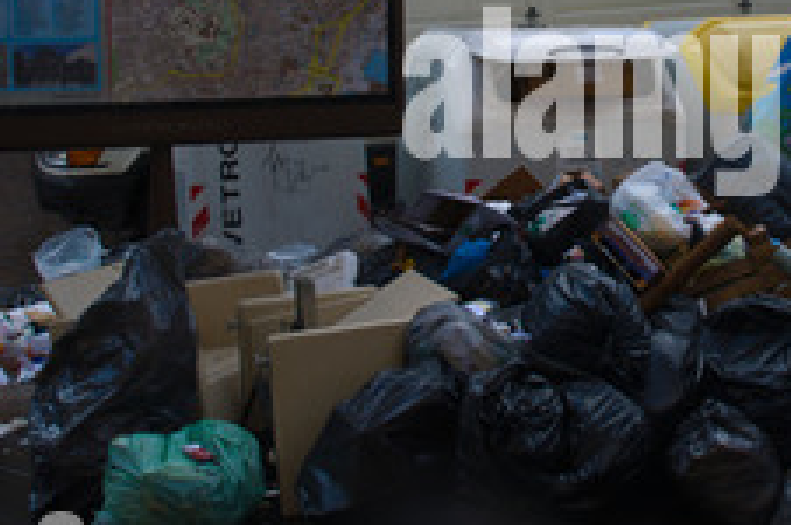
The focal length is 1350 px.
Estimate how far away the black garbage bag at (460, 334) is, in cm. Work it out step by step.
Endpoints: (408, 323), (518, 352)
Actual size ≈ 35.8 cm
Size in pixels = √((518 − 408)² + (352 − 323)²) = 114 px
Distance from the camera = focal length × actual size / size in pixels = 1350 × 35.8 / 114 = 423.9 cm
